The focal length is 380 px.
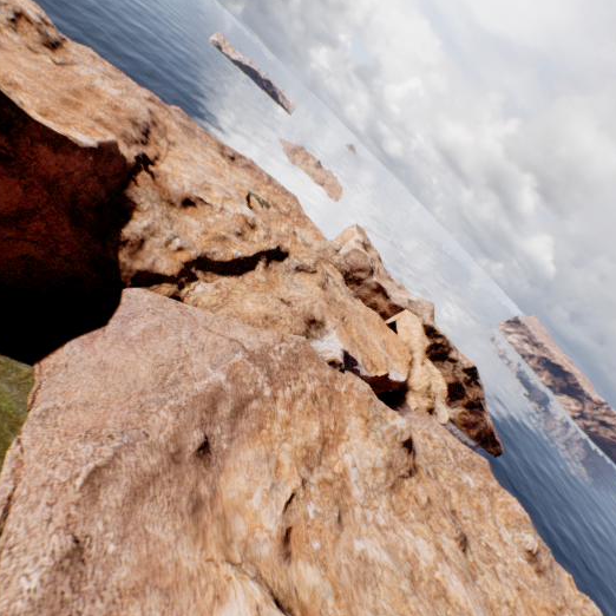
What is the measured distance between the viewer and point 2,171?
1642cm

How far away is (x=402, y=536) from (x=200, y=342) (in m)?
18.5

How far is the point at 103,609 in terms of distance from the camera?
11.1 metres

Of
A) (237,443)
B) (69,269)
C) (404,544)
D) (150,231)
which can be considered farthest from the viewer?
(150,231)

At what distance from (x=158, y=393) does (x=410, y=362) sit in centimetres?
4048

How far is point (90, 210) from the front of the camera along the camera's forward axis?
2361 cm

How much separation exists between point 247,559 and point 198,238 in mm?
24543

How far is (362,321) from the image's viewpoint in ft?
168

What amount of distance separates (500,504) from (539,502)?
142 feet

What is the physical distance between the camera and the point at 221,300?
31.6 m

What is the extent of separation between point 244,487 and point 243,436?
2.63 metres

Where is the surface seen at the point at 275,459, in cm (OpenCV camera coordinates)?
(-188, 862, 2117)

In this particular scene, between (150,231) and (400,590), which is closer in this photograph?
(400,590)

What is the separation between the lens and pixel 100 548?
12.0 meters

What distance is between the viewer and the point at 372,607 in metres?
19.5

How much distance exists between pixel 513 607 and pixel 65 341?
33.9 meters

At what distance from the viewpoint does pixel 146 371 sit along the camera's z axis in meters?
20.1

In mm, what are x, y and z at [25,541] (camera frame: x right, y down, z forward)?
(-8630, 7110, 10974)

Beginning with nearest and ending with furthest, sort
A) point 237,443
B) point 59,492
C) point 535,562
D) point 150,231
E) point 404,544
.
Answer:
1. point 59,492
2. point 237,443
3. point 404,544
4. point 150,231
5. point 535,562

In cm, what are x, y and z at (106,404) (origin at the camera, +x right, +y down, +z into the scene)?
(-946, 452, 1719)

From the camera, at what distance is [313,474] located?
75.5ft

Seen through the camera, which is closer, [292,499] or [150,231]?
[292,499]

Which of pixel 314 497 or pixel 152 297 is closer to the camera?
pixel 314 497
